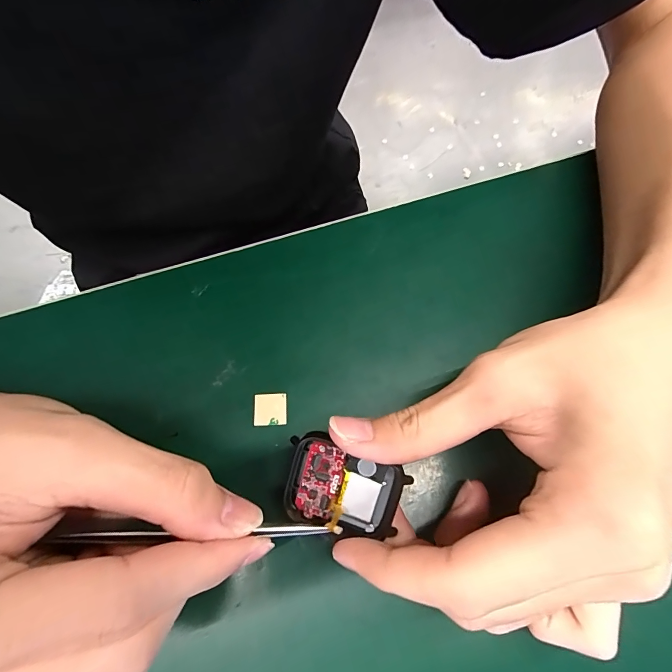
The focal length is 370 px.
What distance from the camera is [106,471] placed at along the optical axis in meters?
0.115

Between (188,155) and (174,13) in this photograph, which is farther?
(188,155)

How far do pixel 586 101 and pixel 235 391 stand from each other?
5.662ft

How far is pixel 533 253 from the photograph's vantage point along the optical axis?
0.223 meters

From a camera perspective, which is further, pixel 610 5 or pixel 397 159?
pixel 397 159

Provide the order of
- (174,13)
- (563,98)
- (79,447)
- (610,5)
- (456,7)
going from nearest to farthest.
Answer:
(79,447) < (610,5) < (174,13) < (456,7) < (563,98)

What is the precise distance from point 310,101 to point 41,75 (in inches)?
6.91

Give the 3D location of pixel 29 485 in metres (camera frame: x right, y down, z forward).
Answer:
(-0.089, 0.044, 0.107)

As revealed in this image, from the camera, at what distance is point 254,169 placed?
12.92 inches

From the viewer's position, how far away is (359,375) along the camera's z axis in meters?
0.185

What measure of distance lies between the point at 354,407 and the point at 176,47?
0.269 meters

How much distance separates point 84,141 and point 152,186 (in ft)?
0.197

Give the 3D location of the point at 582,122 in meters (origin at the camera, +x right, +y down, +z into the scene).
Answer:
(0.891, -0.772, 1.330)

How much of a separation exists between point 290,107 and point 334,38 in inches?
2.17

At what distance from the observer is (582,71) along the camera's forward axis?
1.390m

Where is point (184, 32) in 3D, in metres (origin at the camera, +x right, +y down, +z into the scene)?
(-0.101, -0.203, 0.246)

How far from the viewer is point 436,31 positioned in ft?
4.979

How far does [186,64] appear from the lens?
25.8 cm

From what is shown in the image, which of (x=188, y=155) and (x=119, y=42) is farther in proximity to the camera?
(x=188, y=155)

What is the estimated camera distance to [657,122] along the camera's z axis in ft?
0.642

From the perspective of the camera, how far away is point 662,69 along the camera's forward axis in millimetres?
213

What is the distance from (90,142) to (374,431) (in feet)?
0.990

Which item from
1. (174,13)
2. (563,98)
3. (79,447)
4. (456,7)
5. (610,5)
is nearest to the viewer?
(79,447)
